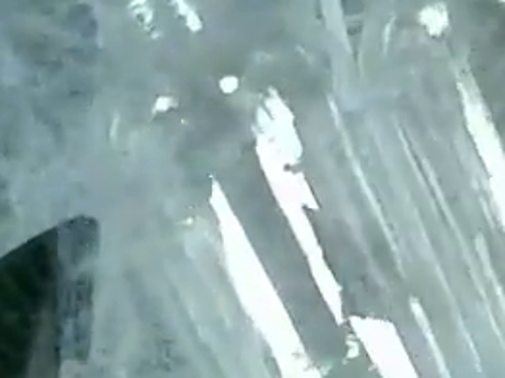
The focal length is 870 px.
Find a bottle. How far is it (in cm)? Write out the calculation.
Location: (234, 224)
Edges: (123, 291), (355, 213)
Apparent span = √((355 − 123)² + (291 − 213)²) = 245 px
Real span ≈ 4.0 cm
Depth = focal length × real span / apparent span = 870 × 4.0 / 245 = 14.2 cm
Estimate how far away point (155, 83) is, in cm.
14.1
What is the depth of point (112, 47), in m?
0.139
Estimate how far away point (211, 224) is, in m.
0.139
